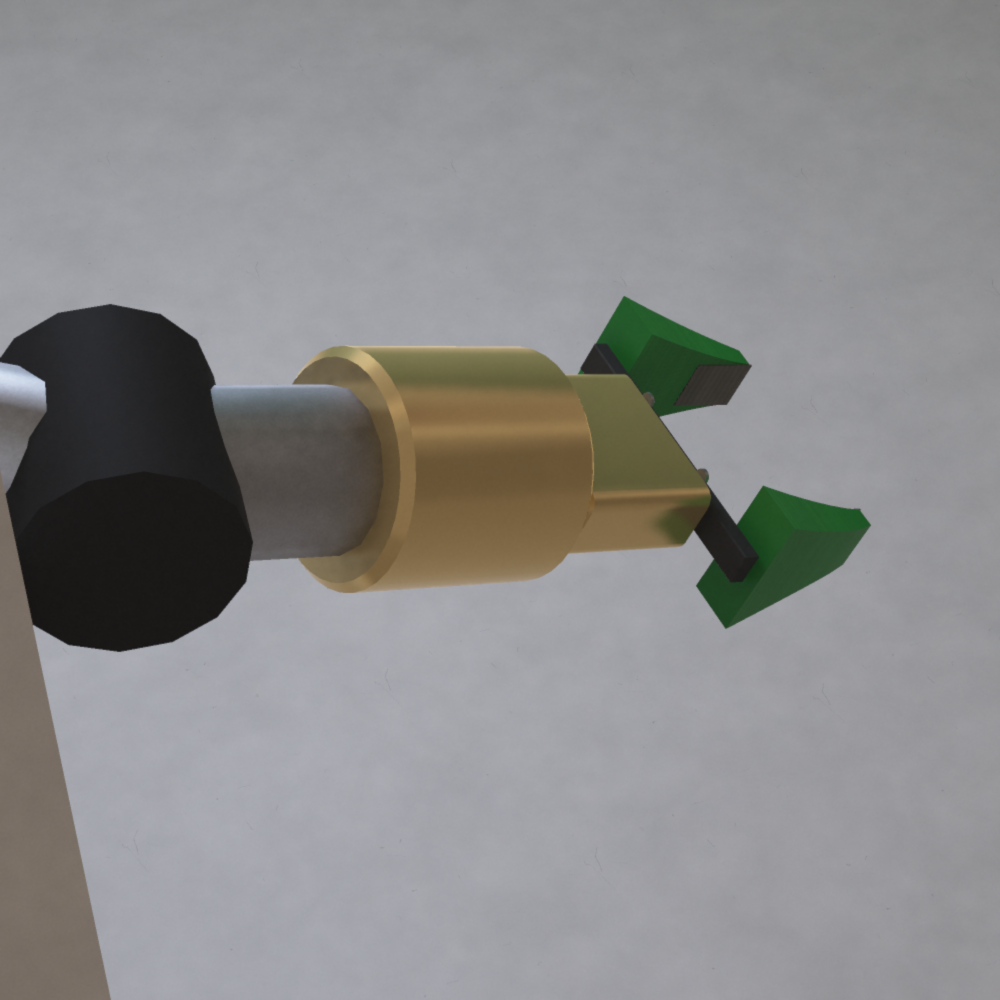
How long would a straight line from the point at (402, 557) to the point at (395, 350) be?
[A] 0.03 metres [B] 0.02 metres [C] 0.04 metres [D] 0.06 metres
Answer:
D
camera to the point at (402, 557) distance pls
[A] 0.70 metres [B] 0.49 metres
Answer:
A
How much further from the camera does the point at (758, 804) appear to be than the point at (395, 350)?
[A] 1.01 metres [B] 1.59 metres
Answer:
A
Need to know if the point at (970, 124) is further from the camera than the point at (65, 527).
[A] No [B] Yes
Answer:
B
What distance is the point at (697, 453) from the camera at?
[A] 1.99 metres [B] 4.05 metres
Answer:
A
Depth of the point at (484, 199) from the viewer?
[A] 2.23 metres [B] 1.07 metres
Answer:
A
